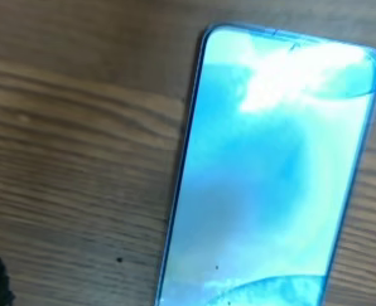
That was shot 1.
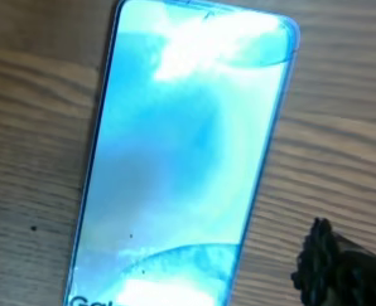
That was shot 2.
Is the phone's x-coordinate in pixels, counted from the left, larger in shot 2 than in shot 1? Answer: No
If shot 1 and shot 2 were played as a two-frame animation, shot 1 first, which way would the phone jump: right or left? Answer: Left
